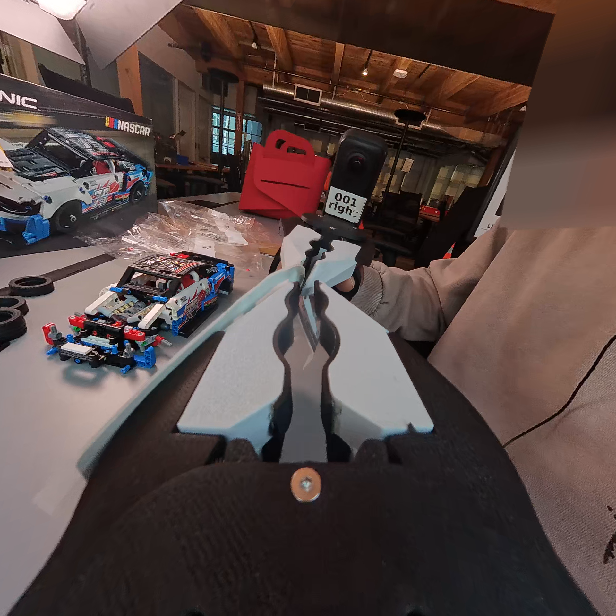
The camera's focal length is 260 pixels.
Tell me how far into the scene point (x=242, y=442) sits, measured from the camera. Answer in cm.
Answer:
Point (x=242, y=442) sits about 6.0 centimetres away.
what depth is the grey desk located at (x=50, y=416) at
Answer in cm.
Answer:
It's roughly 21.5 centimetres from the lens.
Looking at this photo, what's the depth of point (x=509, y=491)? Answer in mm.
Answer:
Depth: 53 millimetres.
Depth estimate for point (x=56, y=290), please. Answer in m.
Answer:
Looks like 0.377 metres.
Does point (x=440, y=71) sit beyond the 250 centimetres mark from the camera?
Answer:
yes
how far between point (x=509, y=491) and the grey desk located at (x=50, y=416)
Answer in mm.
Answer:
It's about 308 millimetres.
